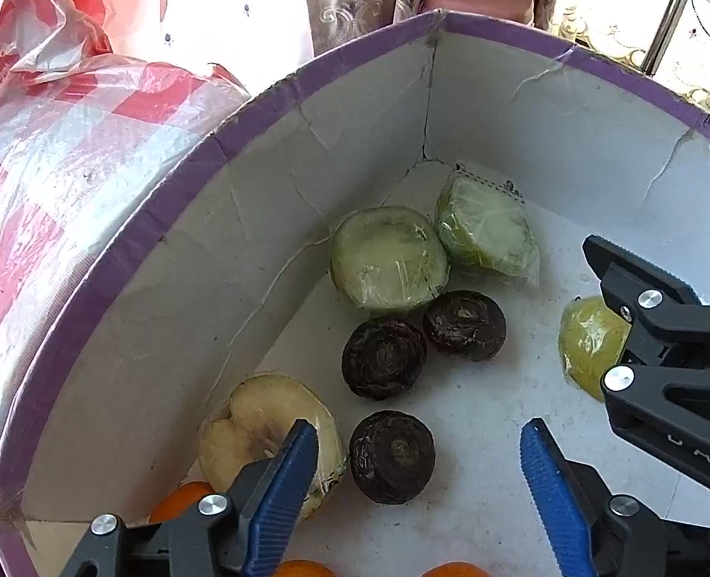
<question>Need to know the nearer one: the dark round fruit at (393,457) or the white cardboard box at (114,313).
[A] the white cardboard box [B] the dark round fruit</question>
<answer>[A]</answer>
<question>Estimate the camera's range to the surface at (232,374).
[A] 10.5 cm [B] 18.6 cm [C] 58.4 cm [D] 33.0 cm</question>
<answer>[B]</answer>
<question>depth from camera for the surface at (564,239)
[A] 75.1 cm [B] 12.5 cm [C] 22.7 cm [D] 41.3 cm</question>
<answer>[C]</answer>
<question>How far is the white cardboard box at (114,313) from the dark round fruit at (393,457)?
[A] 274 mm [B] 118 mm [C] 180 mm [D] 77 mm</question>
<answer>[B]</answer>
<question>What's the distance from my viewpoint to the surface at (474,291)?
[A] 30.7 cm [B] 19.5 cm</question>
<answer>[B]</answer>
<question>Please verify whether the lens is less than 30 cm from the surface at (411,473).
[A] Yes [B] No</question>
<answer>[A]</answer>
